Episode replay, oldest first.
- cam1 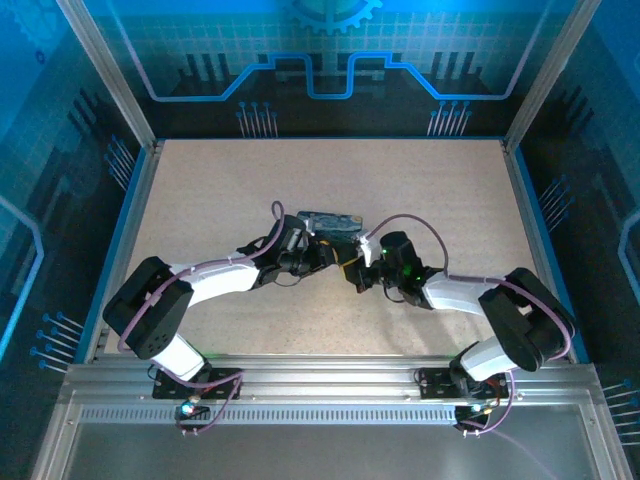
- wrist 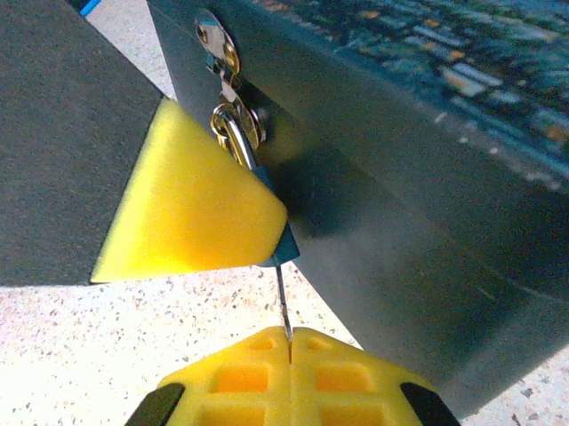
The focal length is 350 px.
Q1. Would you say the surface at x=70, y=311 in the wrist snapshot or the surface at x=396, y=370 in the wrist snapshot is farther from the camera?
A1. the surface at x=70, y=311 in the wrist snapshot

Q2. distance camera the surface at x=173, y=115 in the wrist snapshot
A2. 61 millimetres

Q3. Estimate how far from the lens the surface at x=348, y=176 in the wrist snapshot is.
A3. 75 millimetres

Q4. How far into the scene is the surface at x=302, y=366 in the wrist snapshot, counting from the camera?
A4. 69 millimetres

